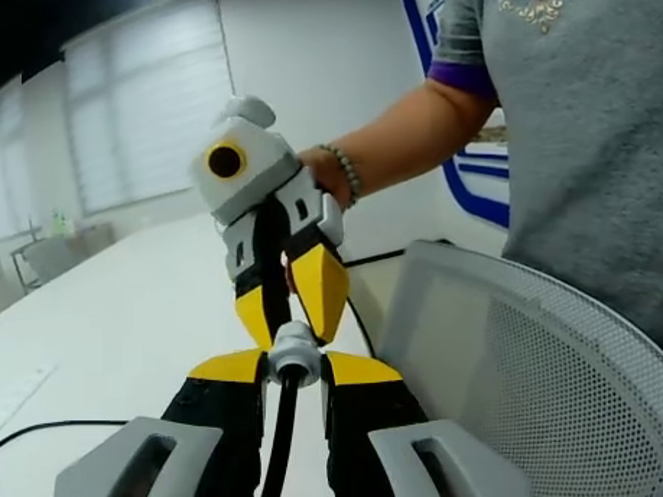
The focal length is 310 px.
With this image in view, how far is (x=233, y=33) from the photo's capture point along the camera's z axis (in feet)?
5.99

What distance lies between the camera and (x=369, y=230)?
240.1 centimetres

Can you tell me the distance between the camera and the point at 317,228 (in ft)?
0.58

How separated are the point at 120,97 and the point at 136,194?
2.811ft

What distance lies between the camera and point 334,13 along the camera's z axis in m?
1.85

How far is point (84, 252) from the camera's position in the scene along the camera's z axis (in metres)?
1.89

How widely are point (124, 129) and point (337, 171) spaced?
2.50m

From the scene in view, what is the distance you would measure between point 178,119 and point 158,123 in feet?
0.60

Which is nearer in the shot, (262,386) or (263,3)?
(262,386)

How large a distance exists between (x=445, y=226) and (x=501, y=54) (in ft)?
7.45

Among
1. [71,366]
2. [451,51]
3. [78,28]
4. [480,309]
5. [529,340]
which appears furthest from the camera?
[78,28]

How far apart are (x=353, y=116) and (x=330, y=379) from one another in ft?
7.49

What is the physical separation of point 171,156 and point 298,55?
4.145ft

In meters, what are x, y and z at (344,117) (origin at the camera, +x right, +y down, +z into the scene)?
(0.114, -0.963, 2.123)

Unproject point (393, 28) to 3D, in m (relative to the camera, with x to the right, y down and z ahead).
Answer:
(0.557, -1.712, 1.931)

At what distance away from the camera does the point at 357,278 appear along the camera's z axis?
2283mm

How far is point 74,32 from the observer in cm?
154.2

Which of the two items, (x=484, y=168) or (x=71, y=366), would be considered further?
(x=484, y=168)

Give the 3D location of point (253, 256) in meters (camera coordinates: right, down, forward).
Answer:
(-0.050, 0.006, 0.194)

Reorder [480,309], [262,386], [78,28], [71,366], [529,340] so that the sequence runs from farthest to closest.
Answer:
1. [78,28]
2. [71,366]
3. [480,309]
4. [529,340]
5. [262,386]

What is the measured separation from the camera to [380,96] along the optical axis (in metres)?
2.10

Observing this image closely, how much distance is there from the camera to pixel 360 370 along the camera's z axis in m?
0.09

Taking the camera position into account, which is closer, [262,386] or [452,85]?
[262,386]
